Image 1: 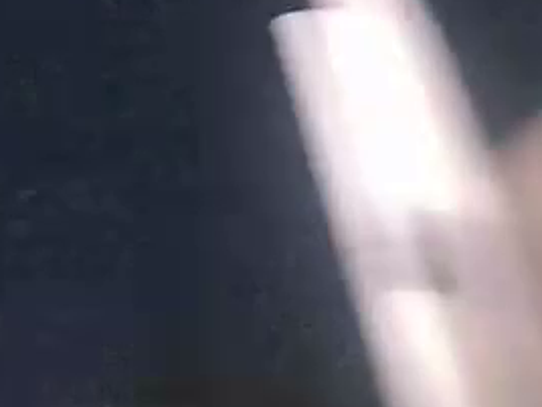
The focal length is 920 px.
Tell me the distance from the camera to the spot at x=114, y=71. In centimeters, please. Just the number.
14.1

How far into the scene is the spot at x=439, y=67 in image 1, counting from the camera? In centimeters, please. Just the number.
14.6

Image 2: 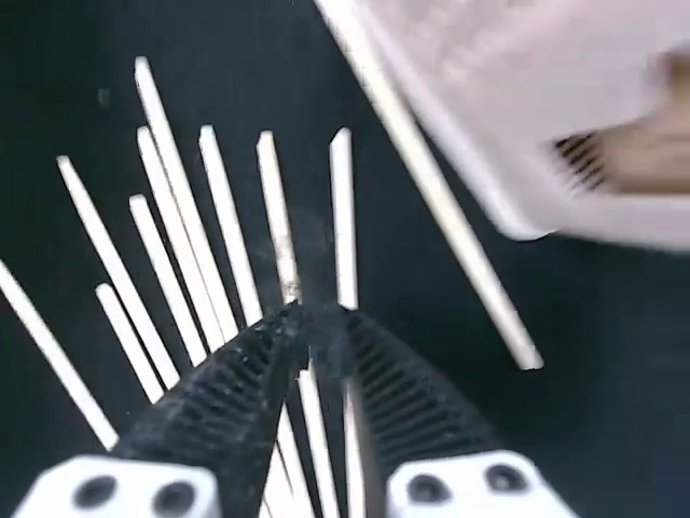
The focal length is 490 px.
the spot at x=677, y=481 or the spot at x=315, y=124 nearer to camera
spot at x=315, y=124

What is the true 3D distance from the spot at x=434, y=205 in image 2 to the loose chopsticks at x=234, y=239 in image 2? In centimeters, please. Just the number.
8.2

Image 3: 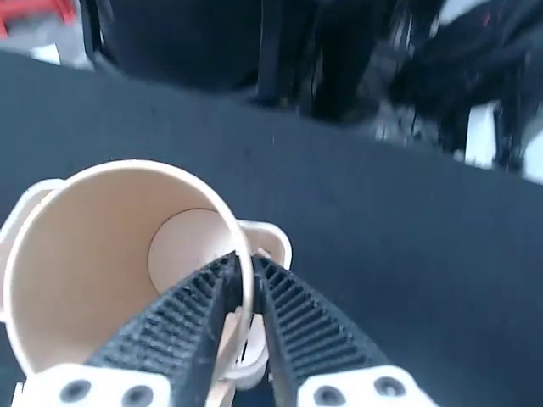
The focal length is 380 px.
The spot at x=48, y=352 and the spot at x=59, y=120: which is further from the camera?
spot at x=59, y=120

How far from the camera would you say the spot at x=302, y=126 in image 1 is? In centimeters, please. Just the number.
14.2

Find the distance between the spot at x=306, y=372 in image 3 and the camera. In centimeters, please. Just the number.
8.2

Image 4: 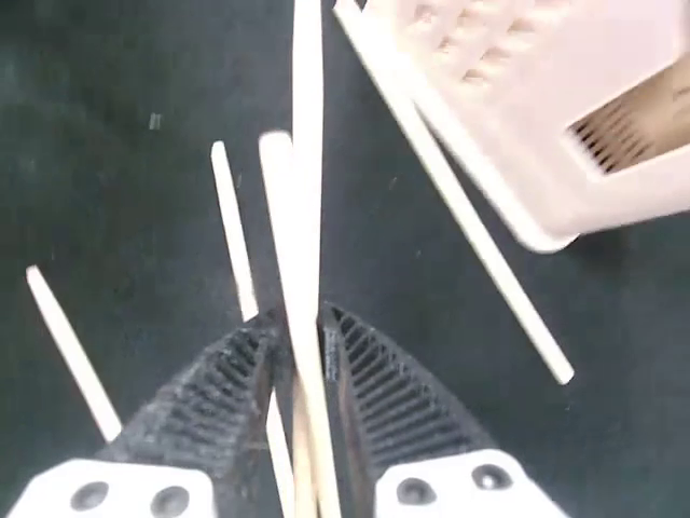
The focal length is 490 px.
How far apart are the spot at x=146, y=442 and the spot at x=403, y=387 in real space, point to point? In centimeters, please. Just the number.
4.8

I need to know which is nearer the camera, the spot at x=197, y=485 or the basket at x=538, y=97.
spot at x=197, y=485

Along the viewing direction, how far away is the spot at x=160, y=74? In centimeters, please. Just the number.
20.3

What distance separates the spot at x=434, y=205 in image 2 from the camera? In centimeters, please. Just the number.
20.2

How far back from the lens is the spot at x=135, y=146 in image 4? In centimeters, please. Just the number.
19.7

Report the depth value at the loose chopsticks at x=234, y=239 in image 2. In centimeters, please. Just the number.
19.2

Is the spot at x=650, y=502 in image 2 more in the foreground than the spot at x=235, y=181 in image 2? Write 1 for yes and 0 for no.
0

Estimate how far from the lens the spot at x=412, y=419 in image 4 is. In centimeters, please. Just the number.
9.2

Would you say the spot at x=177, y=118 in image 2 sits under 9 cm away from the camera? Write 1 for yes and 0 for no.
0

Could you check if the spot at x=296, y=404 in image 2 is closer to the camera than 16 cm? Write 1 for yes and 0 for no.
0

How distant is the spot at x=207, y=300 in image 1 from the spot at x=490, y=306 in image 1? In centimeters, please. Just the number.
4.2

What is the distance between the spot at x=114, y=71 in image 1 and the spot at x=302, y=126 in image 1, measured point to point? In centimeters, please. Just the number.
3.0

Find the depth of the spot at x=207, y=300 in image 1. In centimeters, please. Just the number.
13.3

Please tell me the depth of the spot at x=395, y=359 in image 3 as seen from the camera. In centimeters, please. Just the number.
30.9

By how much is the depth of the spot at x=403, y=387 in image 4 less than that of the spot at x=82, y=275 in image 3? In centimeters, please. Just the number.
6.0

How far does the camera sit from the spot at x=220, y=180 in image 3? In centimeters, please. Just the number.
37.2

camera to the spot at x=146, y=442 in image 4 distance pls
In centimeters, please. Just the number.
8.3

